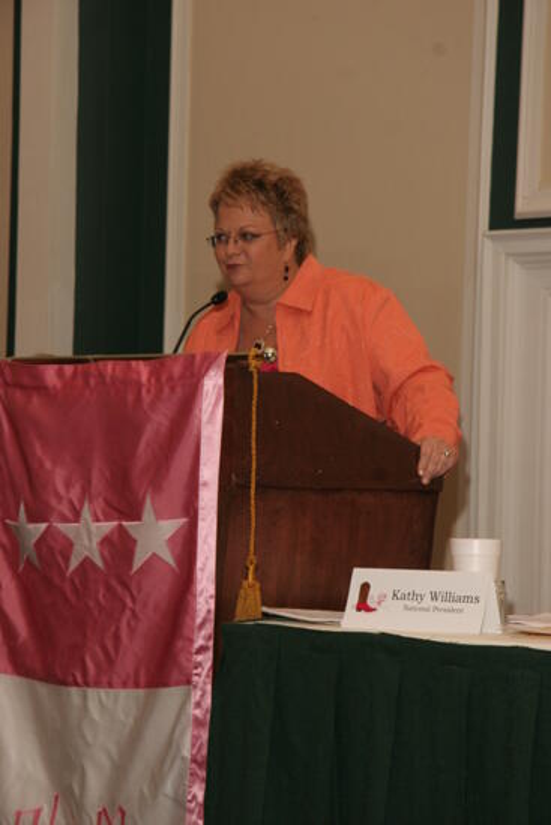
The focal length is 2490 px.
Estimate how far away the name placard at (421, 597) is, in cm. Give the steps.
Endpoints: (346, 600), (499, 606)
Real span ≈ 24.3 cm
Span in pixels = √((499 − 346)² + (606 − 600)²) = 153 px
Distance from the camera = focal length × real span ÷ span in pixels = 2490 × 24.3 ÷ 153 = 395.5 cm
